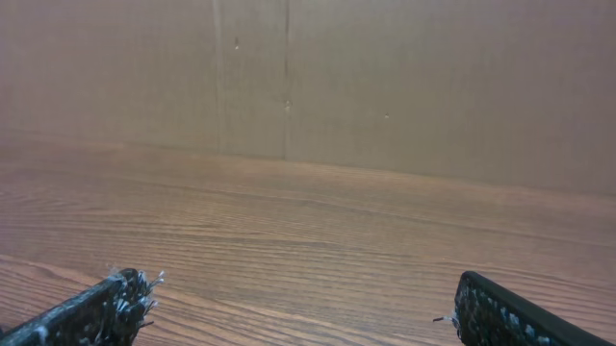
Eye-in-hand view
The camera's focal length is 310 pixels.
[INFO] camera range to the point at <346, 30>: 544 mm
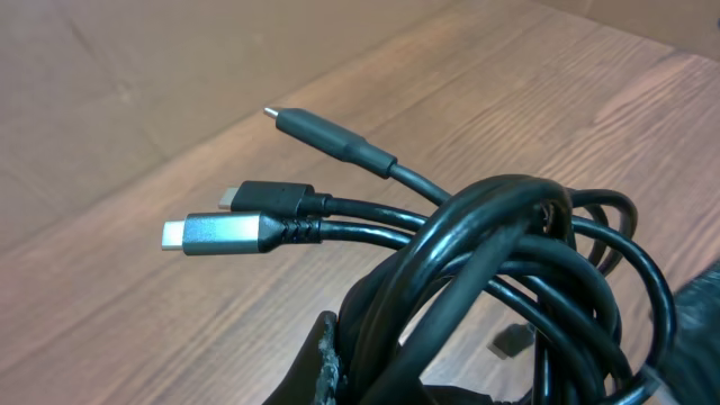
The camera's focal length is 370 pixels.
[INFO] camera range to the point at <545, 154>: 479 mm
